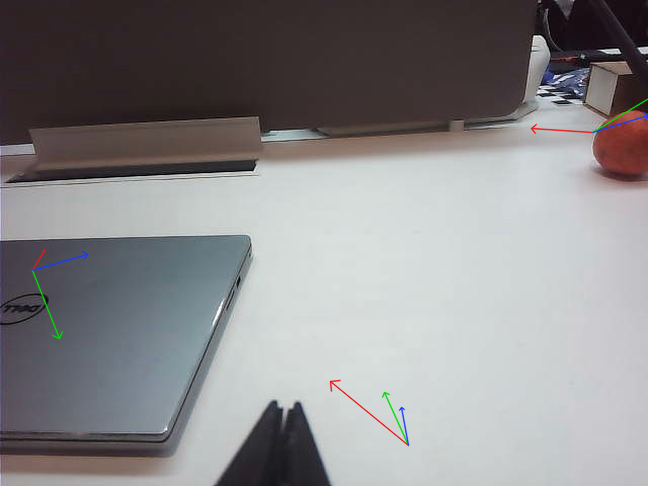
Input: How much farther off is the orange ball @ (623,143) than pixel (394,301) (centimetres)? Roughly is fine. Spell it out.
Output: sixteen centimetres
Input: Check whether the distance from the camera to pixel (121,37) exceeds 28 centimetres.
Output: yes
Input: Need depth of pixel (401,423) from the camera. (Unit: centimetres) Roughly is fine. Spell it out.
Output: twenty-seven centimetres
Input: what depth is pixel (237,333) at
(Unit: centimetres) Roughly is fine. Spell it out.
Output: thirty-five centimetres
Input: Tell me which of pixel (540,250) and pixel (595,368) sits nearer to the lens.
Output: pixel (595,368)
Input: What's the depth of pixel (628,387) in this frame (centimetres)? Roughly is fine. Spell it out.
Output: twenty-nine centimetres
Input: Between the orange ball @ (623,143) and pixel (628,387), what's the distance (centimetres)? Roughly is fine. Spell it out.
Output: thirty-six centimetres
